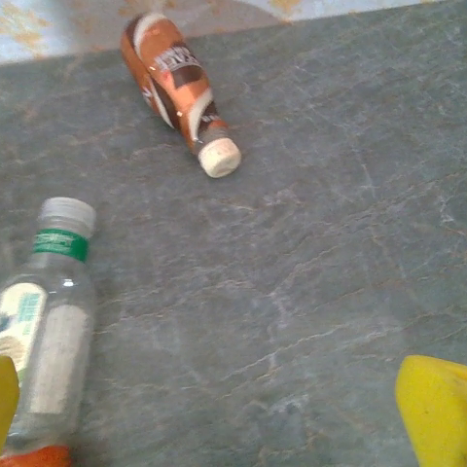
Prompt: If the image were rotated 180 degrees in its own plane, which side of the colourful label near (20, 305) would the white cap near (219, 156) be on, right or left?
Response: left

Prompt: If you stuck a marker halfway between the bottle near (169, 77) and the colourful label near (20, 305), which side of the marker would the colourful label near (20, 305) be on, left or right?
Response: left

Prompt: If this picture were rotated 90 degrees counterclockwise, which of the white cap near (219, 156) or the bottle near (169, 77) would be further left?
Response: the bottle

